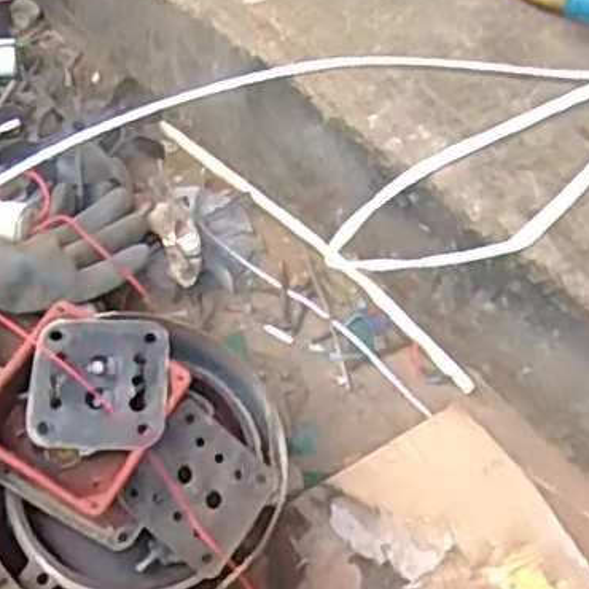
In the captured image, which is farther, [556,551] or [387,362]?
[387,362]

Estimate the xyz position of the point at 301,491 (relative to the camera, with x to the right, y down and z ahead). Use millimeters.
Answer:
(4, 140, 663)

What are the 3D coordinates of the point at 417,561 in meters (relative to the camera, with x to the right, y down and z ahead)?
(0.083, 0.181, 0.644)

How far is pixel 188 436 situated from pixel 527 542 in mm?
250

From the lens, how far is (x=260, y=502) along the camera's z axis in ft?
1.918

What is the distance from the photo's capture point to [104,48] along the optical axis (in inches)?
32.21

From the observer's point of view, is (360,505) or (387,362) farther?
(387,362)

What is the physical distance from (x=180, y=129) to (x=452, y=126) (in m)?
0.286

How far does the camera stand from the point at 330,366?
72.3 centimetres

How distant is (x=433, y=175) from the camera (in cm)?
61.4

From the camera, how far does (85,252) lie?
0.680 m

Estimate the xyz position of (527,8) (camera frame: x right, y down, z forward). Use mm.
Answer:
(176, -217, 690)

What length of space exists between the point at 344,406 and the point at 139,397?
198 mm

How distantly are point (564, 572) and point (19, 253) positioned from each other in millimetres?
444

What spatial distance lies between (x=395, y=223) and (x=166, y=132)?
10.34 inches

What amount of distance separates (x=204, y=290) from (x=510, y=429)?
26.1cm

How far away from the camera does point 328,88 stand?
646 millimetres

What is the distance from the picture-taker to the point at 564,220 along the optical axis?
0.596 m

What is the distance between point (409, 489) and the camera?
0.667 meters

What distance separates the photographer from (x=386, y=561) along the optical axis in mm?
643
